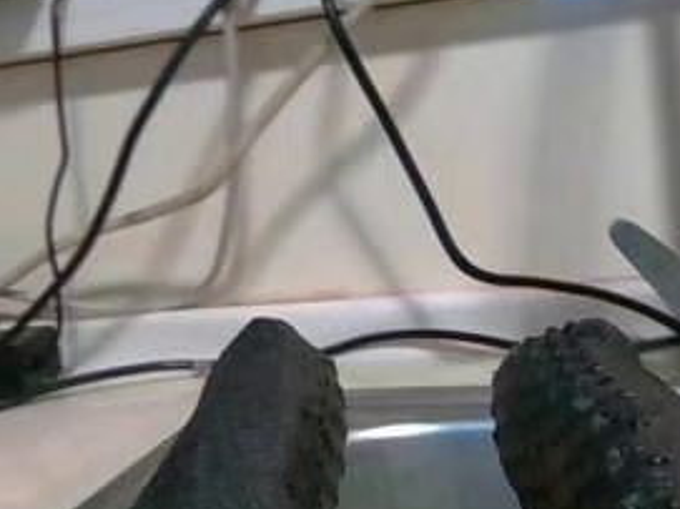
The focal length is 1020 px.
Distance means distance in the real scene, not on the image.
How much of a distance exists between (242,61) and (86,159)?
0.391ft

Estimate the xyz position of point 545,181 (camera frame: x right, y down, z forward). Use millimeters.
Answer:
(111, -39, 540)

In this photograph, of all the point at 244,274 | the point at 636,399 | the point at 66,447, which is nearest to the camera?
the point at 636,399

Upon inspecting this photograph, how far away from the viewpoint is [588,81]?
0.524 metres

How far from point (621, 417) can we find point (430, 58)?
0.484m

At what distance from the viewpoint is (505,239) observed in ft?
1.814

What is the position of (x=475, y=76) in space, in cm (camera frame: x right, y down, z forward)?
(7.3, -9.6, 54.2)

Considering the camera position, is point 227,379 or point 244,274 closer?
point 227,379

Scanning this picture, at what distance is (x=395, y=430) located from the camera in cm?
47.1

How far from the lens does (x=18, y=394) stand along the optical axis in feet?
1.975

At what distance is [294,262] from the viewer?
1.956 ft

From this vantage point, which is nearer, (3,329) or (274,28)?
(274,28)

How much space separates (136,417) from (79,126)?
18.9cm

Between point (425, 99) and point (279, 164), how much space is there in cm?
9.4

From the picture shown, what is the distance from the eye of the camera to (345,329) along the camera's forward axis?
22.93 inches

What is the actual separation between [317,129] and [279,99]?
7.9 centimetres

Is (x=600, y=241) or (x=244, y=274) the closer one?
(x=600, y=241)

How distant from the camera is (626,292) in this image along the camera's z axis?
1.741 ft

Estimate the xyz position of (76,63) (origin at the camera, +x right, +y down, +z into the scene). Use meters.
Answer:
(-0.157, -0.114, 0.603)

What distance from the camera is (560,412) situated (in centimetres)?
8.8

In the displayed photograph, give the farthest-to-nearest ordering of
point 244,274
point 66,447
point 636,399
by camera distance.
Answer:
point 244,274 → point 66,447 → point 636,399

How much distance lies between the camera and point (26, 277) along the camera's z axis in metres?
0.637

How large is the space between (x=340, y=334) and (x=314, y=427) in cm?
49.8
